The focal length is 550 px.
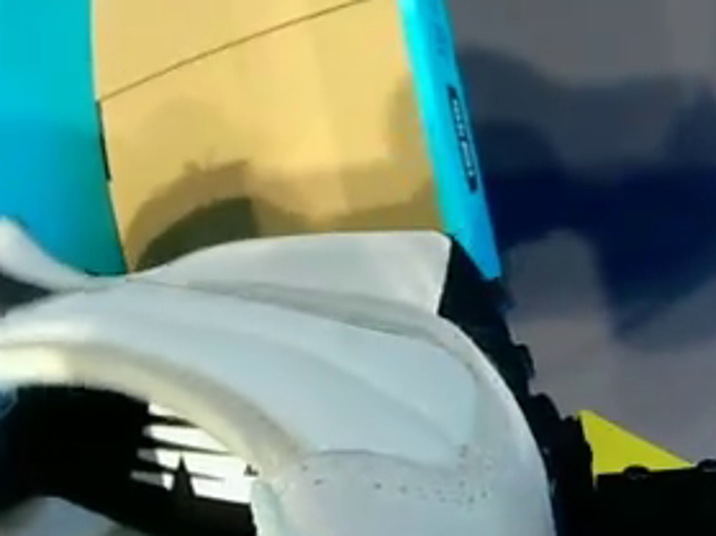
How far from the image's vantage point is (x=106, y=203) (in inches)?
16.22

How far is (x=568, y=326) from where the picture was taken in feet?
1.138

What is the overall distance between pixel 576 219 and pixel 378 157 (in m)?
0.136

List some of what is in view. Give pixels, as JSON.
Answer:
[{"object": "white shoe", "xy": [255, 450]}]

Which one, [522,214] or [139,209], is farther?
[139,209]

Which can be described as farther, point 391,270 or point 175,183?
point 175,183

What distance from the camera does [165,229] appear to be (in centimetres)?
40.8

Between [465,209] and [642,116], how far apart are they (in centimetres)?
17.6

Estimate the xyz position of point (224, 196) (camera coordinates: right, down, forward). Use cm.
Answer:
(-9.9, -4.9, 38.7)

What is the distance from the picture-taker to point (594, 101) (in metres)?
0.309

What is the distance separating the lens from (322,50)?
345 millimetres

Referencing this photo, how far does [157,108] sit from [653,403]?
430 millimetres

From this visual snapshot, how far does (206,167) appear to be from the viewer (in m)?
0.387

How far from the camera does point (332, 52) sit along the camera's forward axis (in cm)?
34.3

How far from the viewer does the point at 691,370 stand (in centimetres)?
33.1

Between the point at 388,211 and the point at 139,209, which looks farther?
the point at 139,209

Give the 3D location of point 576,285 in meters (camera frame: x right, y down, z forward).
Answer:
(0.143, 0.013, 0.339)

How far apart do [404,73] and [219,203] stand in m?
0.163
